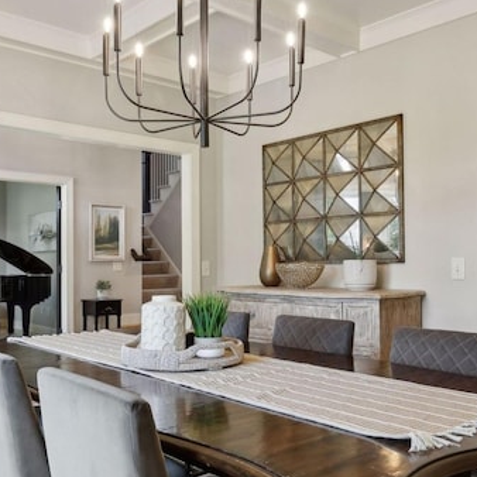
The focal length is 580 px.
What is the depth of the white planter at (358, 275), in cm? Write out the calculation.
Edge pixels: (343, 275), (377, 275)
Actual span ≈ 22.2 cm
Apparent span = 377 − 343 = 34 px
Depth = focal length × actual span / apparent span = 580 × 22.2 / 34 = 378.7 cm
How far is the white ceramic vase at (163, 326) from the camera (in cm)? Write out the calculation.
Edge pixels: (163, 295), (163, 351)
Actual span ≈ 20.9 cm
Apparent span = 351 − 295 = 56 px
Depth = focal length × actual span / apparent span = 580 × 20.9 / 56 = 216.5 cm
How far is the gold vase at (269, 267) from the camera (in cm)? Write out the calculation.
Edge pixels: (267, 244), (271, 286)
Actual span ≈ 31.0 cm
Apparent span = √((271 − 267)² + (286 − 244)²) = 42 px
Depth = focal length × actual span / apparent span = 580 × 31.0 / 42 = 428.1 cm
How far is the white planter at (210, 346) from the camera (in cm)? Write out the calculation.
Edge pixels: (194, 346), (225, 346)
Actual span ≈ 11.7 cm
Apparent span = 225 − 194 = 31 px
Depth = focal length × actual span / apparent span = 580 × 11.7 / 31 = 218.9 cm
